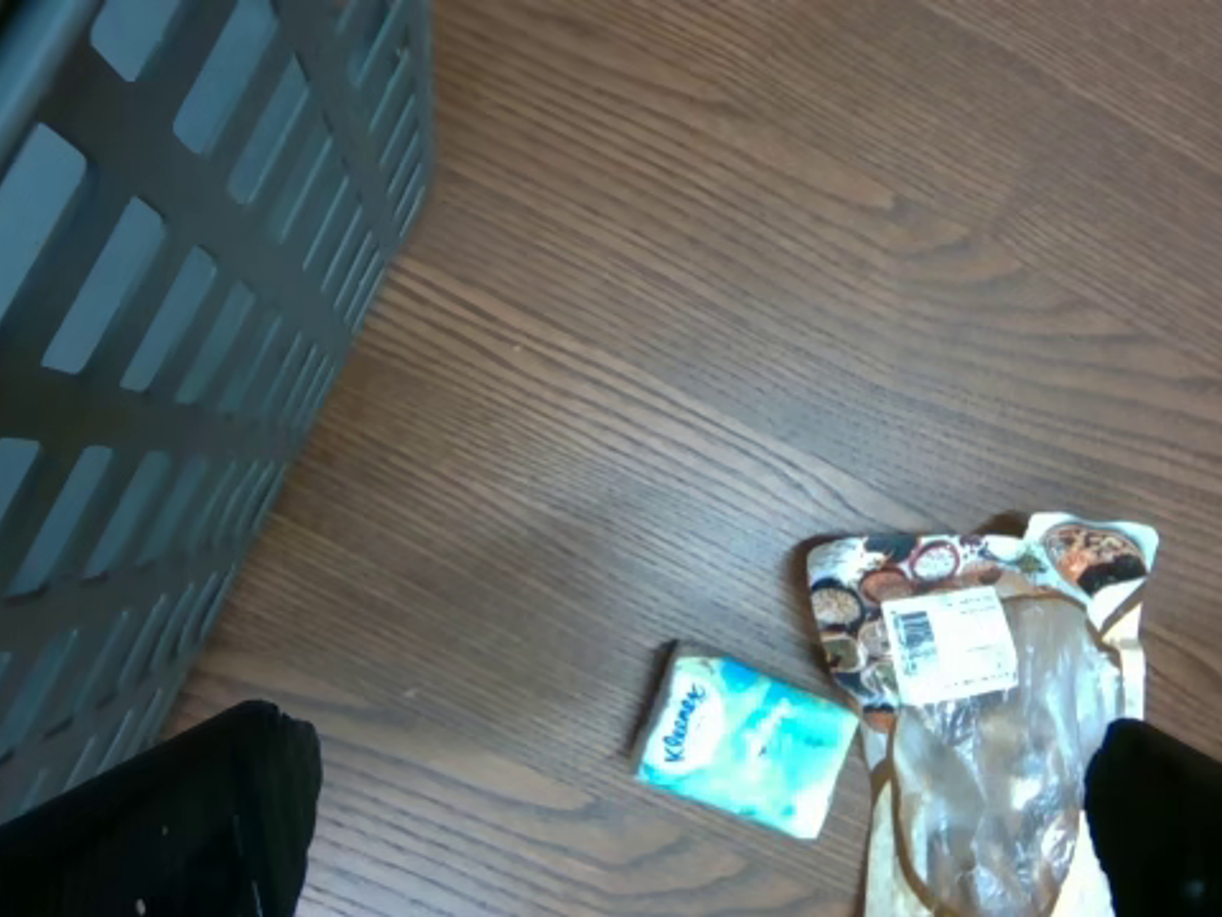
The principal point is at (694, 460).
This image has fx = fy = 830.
Give three numbers, x, y, z, in centimetres: the position of the glossy teal tissue pack relative to the camera, with axes x right, y forward, z up.
(1.9, 30.9, -10.4)
